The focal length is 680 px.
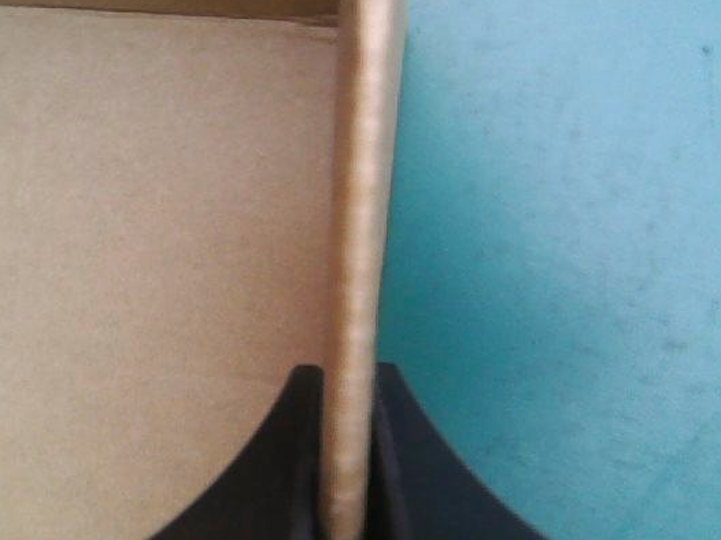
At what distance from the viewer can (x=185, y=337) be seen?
17.9cm

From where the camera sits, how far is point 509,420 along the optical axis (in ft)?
0.583

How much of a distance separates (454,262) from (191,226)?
69 millimetres

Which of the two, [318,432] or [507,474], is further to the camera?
[507,474]

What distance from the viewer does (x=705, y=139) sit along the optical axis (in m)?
0.164

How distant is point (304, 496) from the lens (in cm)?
7.9

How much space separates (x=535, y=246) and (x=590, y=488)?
63mm

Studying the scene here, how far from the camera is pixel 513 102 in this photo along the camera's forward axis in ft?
0.551

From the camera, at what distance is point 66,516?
19.0 cm

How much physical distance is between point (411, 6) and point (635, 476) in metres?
0.130

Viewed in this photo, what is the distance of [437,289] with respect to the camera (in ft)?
0.578

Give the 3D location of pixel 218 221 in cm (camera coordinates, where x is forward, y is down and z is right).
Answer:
(17.3, -1.3, -3.7)

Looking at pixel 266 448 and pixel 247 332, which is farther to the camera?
pixel 247 332

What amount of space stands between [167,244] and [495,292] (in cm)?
8.5

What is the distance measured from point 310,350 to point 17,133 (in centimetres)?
9.6

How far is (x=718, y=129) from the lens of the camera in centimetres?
16.4

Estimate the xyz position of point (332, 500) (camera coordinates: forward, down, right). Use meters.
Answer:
(0.089, 0.029, -0.004)

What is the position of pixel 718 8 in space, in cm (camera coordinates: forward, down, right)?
(16.0, -6.1, 8.4)

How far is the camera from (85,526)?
0.190 meters

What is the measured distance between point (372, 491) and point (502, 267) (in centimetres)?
9.2
